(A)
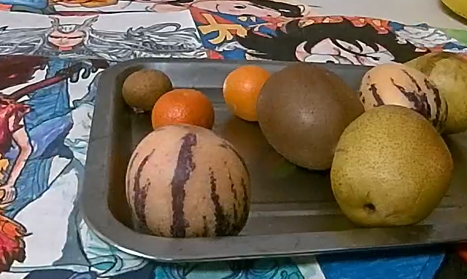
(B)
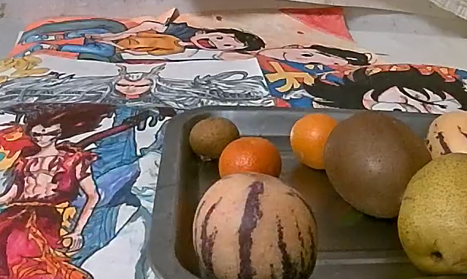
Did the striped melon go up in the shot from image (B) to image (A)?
yes
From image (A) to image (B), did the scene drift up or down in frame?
down
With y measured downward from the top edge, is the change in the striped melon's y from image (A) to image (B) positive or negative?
positive
